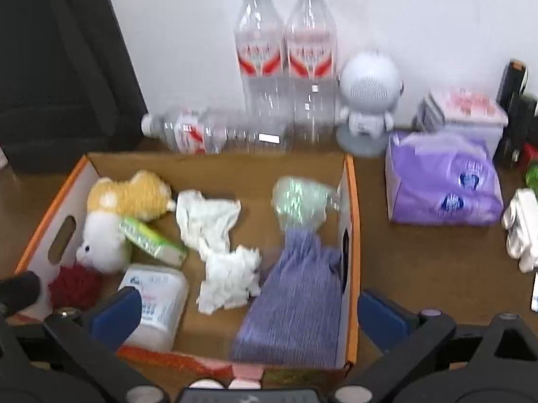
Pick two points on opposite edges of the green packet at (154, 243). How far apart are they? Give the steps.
True size ~ 8.0 cm
Endpoints: (120, 223), (184, 261)
Size in the image = sqrt((184 - 120)**2 + (261 - 223)**2) = 74 px
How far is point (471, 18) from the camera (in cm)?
35.1
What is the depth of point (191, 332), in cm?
32.2
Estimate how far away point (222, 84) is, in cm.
50.9
